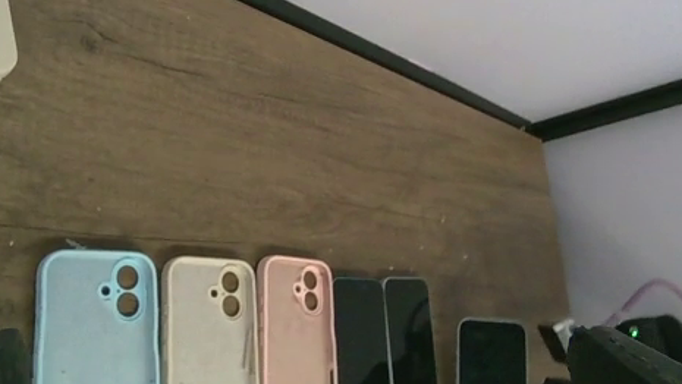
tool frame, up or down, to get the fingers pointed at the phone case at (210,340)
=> You'd move down.
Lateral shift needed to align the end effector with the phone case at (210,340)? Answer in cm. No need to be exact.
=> Close to 6cm left.
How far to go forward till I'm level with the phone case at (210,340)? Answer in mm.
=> I'd say 245mm.
